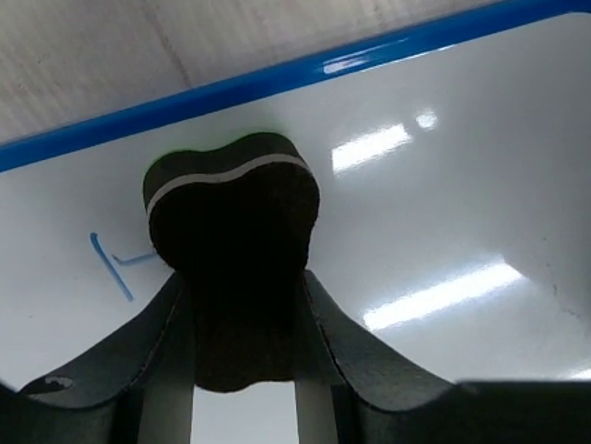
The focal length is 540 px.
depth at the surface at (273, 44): 12.7 cm
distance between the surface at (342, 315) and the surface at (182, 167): 5.1 cm
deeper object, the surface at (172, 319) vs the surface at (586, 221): the surface at (586, 221)
